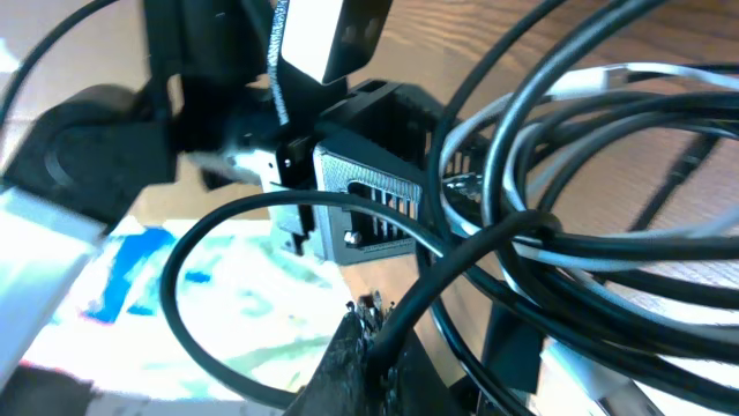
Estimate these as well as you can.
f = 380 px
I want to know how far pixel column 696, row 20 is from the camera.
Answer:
0.216 metres
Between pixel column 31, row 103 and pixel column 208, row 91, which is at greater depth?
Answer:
Pixel column 31, row 103
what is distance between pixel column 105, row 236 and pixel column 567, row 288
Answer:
0.233 metres
